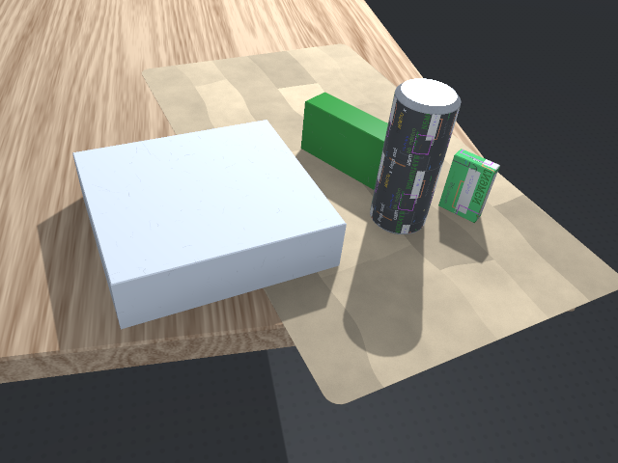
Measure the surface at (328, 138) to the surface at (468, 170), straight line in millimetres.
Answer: About 145 millimetres.
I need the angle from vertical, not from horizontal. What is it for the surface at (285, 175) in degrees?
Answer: About 90 degrees.
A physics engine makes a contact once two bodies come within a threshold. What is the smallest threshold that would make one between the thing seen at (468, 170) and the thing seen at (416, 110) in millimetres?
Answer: About 24 millimetres.
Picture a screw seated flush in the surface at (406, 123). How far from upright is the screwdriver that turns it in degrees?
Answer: About 90 degrees.
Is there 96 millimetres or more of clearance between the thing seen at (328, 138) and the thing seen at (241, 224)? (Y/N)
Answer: N.
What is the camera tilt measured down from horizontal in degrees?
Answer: About 42 degrees.
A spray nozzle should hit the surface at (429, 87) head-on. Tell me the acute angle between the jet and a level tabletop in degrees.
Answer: About 90 degrees.
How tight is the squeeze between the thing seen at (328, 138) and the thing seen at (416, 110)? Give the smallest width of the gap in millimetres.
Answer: About 17 millimetres.
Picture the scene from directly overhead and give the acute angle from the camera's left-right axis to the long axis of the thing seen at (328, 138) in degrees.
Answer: About 41 degrees.
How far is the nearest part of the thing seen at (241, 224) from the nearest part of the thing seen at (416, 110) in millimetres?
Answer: About 56 millimetres.
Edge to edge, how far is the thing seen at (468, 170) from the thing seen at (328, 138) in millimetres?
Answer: About 56 millimetres.
